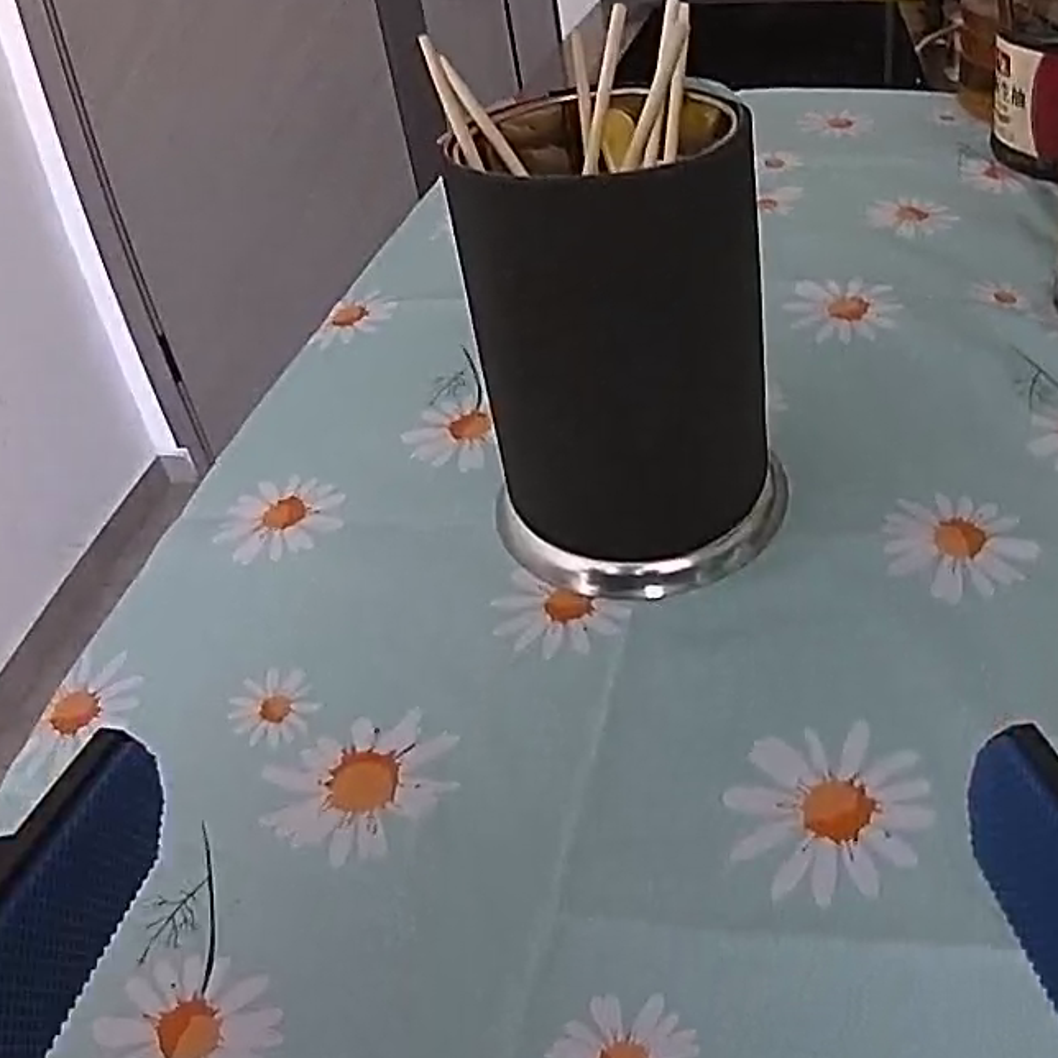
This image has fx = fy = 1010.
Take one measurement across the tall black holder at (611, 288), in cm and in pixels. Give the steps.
Actual size: about 10.0 cm
Opposite edges: (484, 370), (762, 327)
Apparent size = sqrt((762 - 484)^2 + (370 - 327)^2) = 281 px
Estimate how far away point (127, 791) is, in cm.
10.2
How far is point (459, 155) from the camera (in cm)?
33.9
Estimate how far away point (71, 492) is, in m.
1.77
